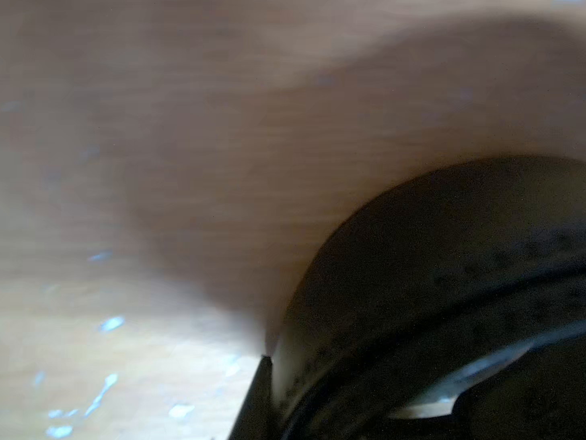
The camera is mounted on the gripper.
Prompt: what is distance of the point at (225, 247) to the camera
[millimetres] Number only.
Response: 72

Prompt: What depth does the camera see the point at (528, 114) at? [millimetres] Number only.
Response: 63

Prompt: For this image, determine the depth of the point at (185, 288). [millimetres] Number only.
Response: 78

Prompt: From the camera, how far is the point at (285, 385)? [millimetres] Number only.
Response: 66

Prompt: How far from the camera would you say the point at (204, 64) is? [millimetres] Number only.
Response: 50

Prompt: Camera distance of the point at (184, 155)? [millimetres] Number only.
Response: 58

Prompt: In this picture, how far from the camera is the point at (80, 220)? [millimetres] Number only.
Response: 63

